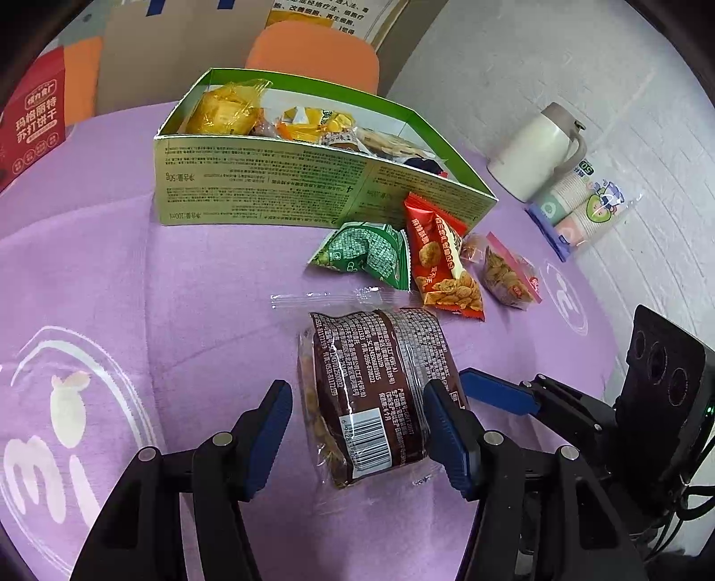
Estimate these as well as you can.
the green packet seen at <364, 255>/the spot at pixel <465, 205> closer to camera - The green packet seen at <364, 255>
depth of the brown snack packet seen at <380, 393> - 0.112 meters
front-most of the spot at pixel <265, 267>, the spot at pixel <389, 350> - The spot at pixel <389, 350>
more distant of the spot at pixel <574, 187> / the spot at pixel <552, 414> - The spot at pixel <574, 187>
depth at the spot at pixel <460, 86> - 0.589 meters
